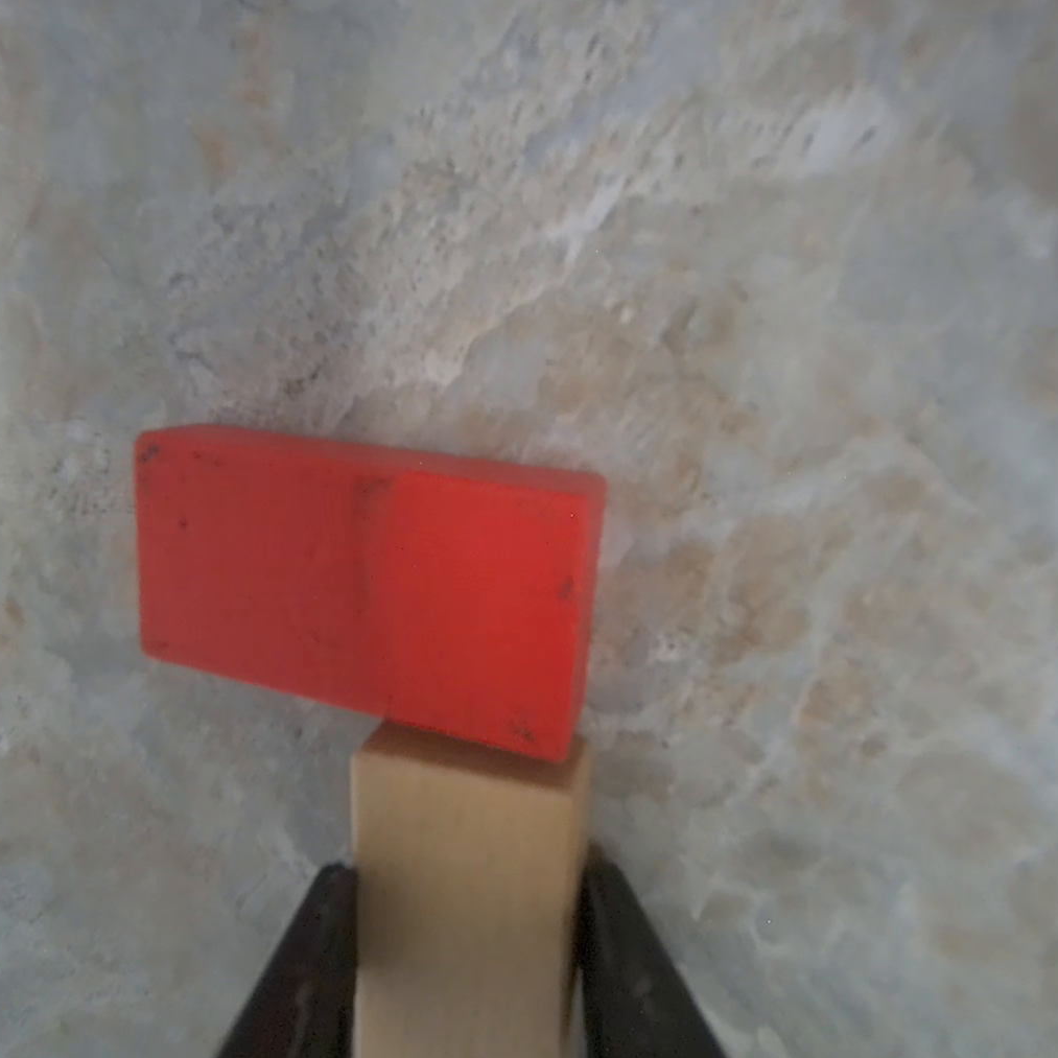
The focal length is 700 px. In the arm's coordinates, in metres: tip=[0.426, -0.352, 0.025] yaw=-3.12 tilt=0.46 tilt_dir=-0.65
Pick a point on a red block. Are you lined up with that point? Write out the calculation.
Red block: at (369, 583)
Where the gripper would land: (474, 889)
Gap right in the picture ~ -0.010 m
Gap up in the picture ~ 0.042 m
Picture right, in the arm's axes = (cos(yaw), sin(yaw)) = (cos(-3.12), sin(-3.12)) = (-1.000, -0.022)
Picture up, in the arm's axes = (-sin(yaw), cos(yaw)) = (0.022, -1.000)
Move = gap right * picture right + gap up * picture up = -0.010 * (-1.000, -0.022) + 0.042 * (0.022, -1.000) = (0.011, -0.042) m
Goal = tip + move = (0.426, -0.352) + (0.011, -0.042) = (0.437, -0.394) m
Length of the move = sqrt(0.011**2 + (-0.042)**2) = 0.043 m
Lined up (within 0.02 m)? 0.043 >= 0.02, so no
